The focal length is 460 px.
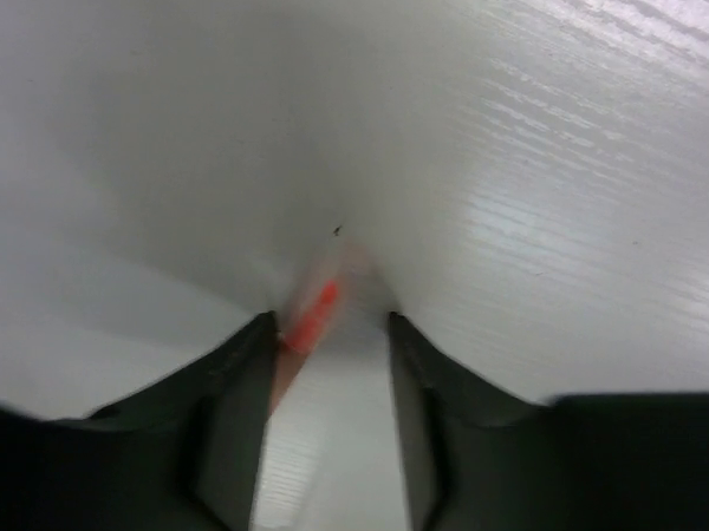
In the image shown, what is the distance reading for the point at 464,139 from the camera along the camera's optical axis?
0.360ft

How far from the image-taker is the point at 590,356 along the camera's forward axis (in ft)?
0.49

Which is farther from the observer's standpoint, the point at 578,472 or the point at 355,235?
the point at 355,235

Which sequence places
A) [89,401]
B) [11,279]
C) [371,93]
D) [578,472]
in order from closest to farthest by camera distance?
[578,472], [371,93], [11,279], [89,401]

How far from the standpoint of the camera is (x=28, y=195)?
0.13 meters

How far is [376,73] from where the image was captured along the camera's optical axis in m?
0.10

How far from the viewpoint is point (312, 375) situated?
6.49 inches

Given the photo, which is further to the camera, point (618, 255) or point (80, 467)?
point (618, 255)

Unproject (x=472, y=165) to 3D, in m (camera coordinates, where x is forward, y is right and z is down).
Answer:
(0.114, 0.029, -0.025)

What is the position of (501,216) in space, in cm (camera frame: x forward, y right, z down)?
(12.1, 3.9, -1.3)

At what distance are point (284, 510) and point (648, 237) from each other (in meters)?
0.20

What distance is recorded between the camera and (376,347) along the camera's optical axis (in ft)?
0.51

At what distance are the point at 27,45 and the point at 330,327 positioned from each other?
0.351 ft

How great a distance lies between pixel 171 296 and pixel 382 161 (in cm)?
8.1

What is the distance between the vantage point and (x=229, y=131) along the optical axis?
112 mm

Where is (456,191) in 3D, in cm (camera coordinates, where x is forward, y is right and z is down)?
(11.8, 2.6, -1.9)

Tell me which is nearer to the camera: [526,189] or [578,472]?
[578,472]

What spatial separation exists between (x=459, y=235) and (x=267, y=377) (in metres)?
0.07

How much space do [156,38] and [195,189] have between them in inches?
1.46

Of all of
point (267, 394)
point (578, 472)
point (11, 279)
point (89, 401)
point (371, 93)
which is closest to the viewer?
point (578, 472)

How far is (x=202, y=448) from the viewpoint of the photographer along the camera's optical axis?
0.07 meters

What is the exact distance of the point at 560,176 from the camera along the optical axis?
0.373 feet
